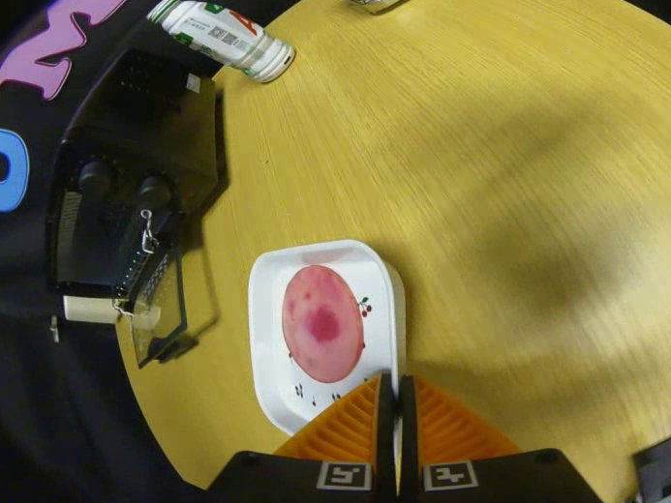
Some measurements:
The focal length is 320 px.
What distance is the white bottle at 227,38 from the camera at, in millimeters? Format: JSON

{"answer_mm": 246}

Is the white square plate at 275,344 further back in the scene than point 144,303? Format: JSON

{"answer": false}

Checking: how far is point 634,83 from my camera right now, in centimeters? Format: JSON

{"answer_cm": 10.2}

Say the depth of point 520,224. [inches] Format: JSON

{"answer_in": 5.8}

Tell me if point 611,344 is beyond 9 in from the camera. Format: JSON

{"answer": false}

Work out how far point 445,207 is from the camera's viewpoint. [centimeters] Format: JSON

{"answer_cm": 17.8}

